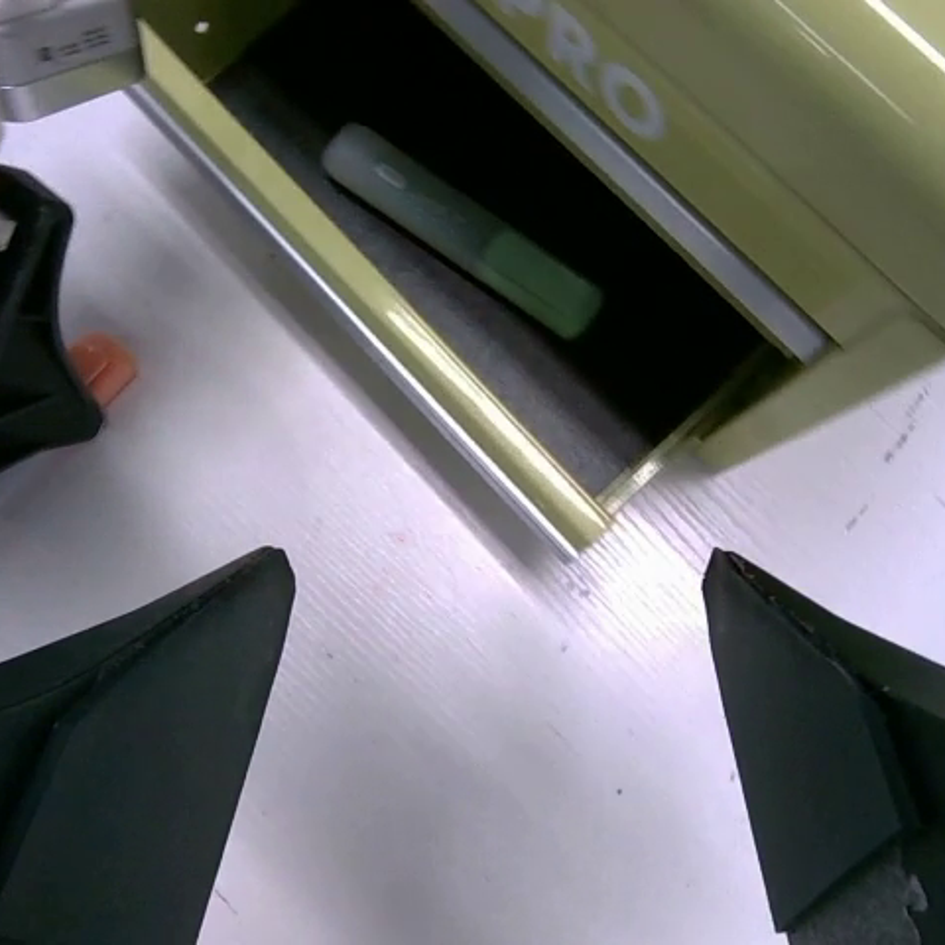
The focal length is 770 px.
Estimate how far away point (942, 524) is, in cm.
31.2
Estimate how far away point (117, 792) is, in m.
0.088
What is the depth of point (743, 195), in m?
0.155
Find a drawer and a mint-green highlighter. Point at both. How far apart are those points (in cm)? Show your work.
Drawer: pixel (566, 424), depth ≈ 28.9 cm
Mint-green highlighter: pixel (453, 225), depth ≈ 28.2 cm
Difference across the image ≈ 8.3 cm
Depth difference = 28.9 - 28.2 = 0.7 cm
Total distance = √(difference across the image² + depth difference²) = √(8.3² + 0.7²) = 8.3 cm
